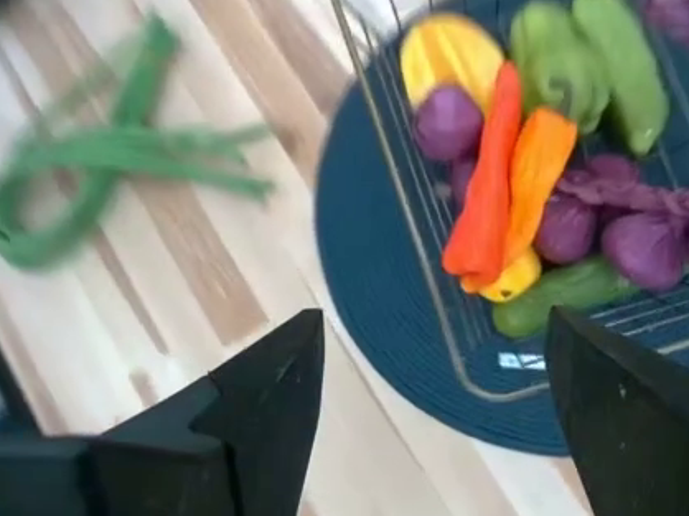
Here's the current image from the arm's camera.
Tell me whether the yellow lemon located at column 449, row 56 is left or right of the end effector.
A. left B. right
B. right
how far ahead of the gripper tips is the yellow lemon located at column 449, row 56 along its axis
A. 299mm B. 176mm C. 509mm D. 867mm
A. 299mm
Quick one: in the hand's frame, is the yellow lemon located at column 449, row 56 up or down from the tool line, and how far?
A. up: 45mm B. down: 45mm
A. up: 45mm
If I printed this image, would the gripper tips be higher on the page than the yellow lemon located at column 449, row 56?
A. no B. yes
A. no
